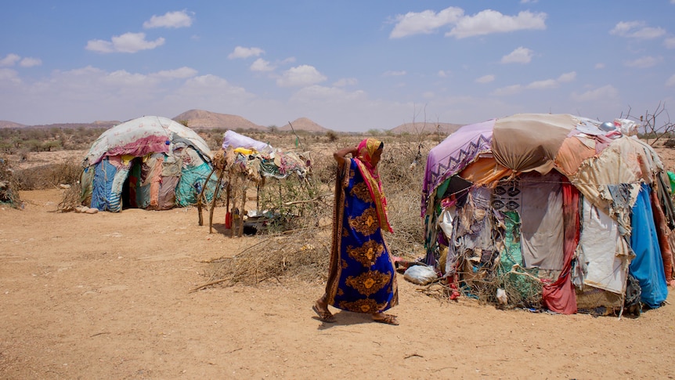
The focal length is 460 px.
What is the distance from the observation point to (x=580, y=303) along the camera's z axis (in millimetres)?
4941

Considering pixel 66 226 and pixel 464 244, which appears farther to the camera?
pixel 66 226

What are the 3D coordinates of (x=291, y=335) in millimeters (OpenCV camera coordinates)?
(-411, 1307, 4164)

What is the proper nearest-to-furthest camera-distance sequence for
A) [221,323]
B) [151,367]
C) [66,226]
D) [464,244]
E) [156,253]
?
[151,367] < [221,323] < [464,244] < [156,253] < [66,226]

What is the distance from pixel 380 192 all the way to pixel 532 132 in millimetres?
2148

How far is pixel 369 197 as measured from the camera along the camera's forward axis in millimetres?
4035

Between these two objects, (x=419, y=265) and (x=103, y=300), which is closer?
(x=103, y=300)

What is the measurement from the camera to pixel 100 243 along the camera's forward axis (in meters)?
7.96

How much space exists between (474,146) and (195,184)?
8319 mm

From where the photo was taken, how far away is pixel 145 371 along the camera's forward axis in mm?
3527

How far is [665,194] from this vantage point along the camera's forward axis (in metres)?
5.31

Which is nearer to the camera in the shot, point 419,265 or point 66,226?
point 419,265

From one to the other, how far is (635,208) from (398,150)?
755cm

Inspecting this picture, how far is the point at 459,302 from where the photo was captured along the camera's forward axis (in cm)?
516

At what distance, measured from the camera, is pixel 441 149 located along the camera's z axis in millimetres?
5730

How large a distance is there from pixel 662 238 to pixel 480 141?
2273 millimetres

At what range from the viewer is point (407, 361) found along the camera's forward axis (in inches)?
145

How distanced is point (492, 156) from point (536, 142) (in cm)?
48

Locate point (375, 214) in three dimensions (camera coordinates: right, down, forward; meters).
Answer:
(0.33, 0.21, 4.06)

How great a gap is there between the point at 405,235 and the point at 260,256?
2.55m

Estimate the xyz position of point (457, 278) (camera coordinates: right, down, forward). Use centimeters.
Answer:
(139, 102, 536)

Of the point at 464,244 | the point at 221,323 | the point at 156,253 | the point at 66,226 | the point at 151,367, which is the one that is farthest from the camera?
the point at 66,226

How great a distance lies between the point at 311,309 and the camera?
4.84 metres
